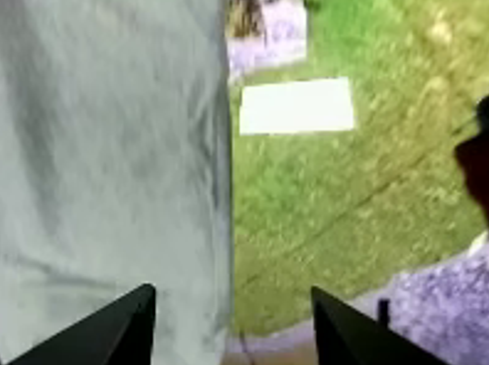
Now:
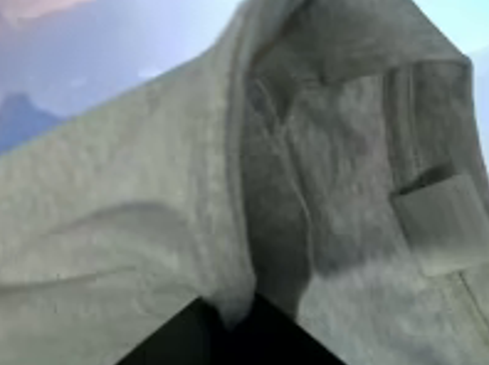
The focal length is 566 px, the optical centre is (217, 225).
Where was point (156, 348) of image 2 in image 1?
on the gripper
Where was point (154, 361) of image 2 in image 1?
on the gripper
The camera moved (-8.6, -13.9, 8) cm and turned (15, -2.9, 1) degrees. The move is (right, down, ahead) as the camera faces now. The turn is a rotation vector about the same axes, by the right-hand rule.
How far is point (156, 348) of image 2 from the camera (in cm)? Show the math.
In image 1: it moves with the camera, so can't triangulate
Estimated depth ≈ 11.9 cm
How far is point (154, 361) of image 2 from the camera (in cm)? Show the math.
In image 1: it moves with the camera, so can't triangulate
Estimated depth ≈ 11.3 cm
